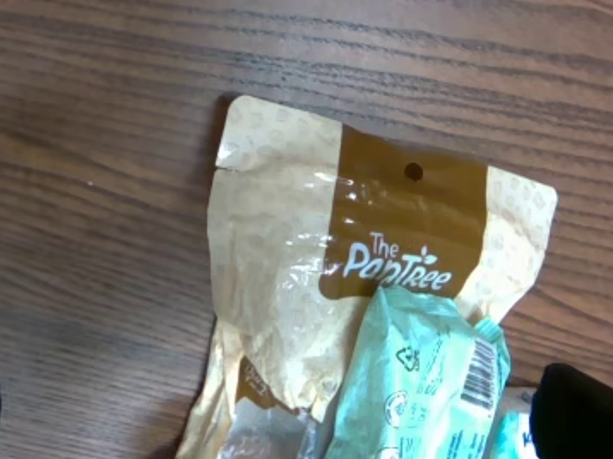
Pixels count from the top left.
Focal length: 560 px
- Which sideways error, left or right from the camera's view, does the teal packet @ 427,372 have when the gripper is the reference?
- right
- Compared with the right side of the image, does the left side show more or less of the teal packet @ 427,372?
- less
